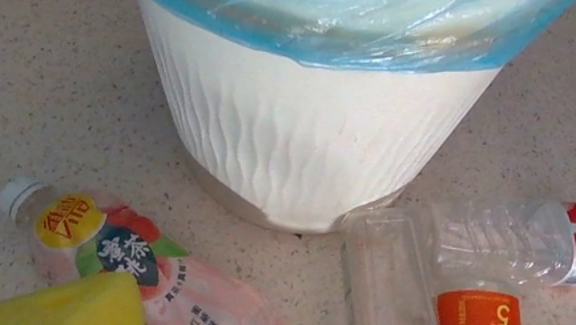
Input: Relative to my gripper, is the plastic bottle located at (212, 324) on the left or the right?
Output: left
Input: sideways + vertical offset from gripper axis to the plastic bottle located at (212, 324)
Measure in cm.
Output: left by 8.9 and down by 18.2
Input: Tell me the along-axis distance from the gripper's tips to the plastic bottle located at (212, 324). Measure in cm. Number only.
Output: 15.1
